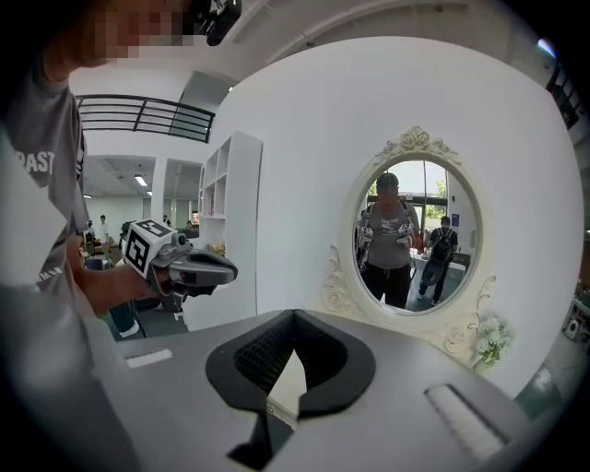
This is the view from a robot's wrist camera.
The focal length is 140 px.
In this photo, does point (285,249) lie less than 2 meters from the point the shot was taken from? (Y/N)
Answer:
Y
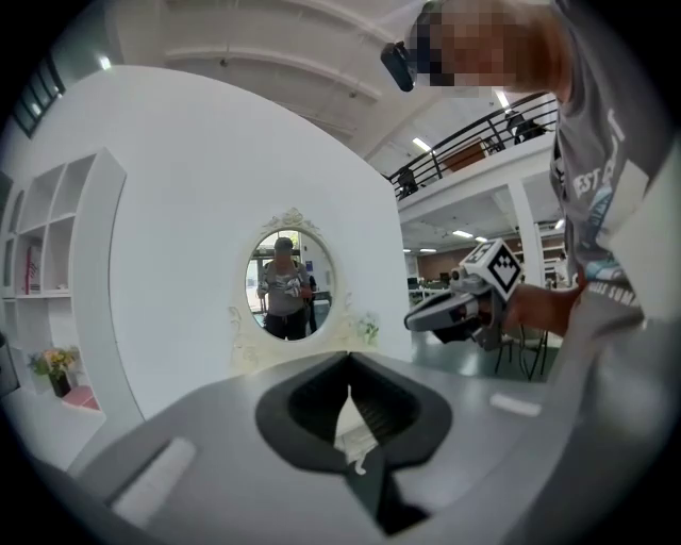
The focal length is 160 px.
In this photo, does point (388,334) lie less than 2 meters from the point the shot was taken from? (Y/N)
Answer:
Y
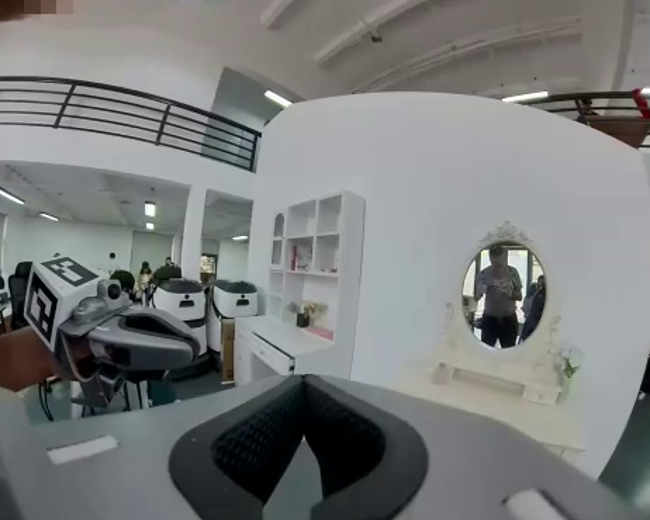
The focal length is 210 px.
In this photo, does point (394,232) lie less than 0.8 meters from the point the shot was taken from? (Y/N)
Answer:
N
